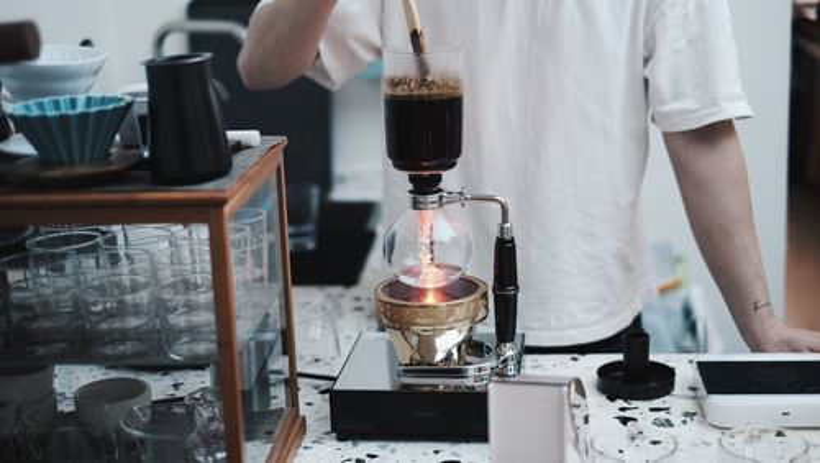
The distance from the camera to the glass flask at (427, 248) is 1.72 metres.
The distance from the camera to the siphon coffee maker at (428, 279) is 1.73 metres.
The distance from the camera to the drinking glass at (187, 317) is 1.61 metres.
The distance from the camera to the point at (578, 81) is 2.08 metres.
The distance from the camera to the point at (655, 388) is 1.79 metres.
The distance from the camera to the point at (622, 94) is 2.10 metres.
